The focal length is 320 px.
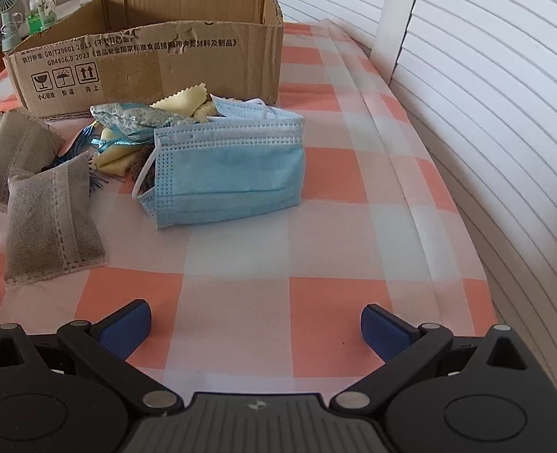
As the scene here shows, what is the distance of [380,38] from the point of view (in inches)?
15.16

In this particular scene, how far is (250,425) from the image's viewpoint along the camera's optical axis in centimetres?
4.9

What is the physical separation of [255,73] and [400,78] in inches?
9.71

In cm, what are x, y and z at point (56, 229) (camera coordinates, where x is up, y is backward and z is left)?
(-0.2, -15.4, 12.4)

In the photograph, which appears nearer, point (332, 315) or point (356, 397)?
point (356, 397)

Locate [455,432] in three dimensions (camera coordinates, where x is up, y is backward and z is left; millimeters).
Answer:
(-36, -43, -32)

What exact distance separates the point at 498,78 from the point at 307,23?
344mm

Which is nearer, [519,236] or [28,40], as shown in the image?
[28,40]

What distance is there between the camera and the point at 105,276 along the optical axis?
0.16 metres

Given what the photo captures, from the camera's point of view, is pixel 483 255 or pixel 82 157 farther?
pixel 483 255

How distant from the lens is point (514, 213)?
0.949ft

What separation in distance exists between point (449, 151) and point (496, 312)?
209 mm

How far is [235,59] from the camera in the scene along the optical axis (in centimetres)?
23.3

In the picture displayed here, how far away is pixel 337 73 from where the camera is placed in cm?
34.4

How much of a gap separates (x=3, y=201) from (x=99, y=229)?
3.38 inches

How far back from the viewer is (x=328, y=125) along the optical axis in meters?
0.27

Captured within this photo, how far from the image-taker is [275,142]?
17.3cm

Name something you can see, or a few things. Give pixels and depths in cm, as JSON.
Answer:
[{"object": "yellow cloth", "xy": [185, 96], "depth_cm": 23.6}, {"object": "blue tasselled sachet", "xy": [132, 116], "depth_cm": 19.5}, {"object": "open cardboard box", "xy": [154, 59], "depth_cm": 22.2}]
